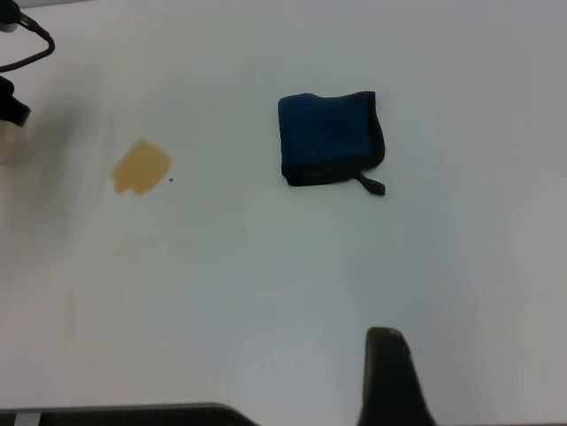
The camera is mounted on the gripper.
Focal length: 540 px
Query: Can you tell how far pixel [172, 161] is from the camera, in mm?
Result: 603 millimetres
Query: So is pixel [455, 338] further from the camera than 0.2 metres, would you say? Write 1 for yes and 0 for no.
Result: 1
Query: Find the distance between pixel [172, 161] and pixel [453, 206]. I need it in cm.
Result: 30.3 centimetres
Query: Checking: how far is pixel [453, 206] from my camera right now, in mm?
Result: 531 millimetres
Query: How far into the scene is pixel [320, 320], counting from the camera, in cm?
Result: 48.7 centimetres
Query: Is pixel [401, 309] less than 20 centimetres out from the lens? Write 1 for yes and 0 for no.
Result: 0
